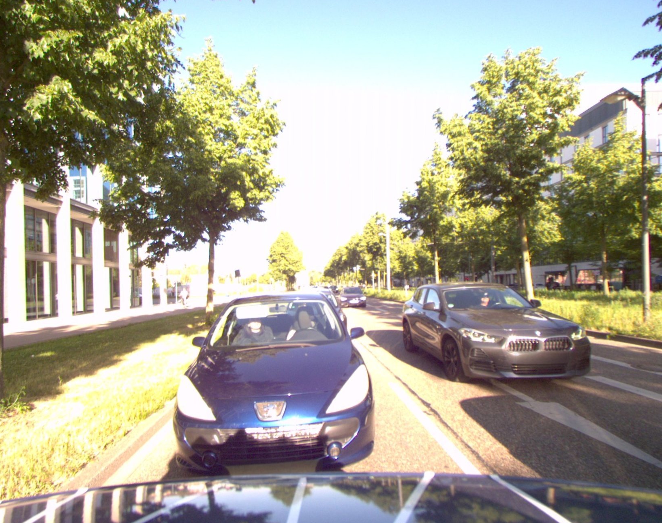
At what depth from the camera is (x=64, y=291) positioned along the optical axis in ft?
68.8

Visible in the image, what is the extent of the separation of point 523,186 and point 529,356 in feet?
35.6

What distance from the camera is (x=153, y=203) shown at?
1345 cm

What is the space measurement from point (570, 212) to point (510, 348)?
89.3ft

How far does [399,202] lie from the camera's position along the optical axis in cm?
2499

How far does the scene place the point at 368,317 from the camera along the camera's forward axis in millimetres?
18157

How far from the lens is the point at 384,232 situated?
43158 mm

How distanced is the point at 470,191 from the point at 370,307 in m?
10.9

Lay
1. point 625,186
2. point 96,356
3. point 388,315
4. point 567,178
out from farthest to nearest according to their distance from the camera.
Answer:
point 567,178
point 625,186
point 388,315
point 96,356

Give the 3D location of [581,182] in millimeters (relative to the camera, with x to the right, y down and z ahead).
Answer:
(16802, -5245, 26782)

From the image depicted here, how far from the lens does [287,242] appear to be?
53355 millimetres

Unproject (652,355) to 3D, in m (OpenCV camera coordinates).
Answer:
(6.65, 1.99, 8.09)

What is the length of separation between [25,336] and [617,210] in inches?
1255

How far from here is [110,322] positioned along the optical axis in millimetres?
18117

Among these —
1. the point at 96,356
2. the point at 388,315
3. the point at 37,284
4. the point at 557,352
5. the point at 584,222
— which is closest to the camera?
the point at 557,352

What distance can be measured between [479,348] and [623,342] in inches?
232

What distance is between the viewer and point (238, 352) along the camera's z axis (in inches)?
174

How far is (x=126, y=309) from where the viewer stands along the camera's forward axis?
2839 centimetres

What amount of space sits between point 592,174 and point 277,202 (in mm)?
23932

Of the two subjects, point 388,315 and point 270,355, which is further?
point 388,315

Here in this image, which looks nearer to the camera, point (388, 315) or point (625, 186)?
point (388, 315)

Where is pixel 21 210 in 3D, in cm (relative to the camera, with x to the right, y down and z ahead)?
(-1581, -259, 1792)

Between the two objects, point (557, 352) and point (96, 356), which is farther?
point (96, 356)
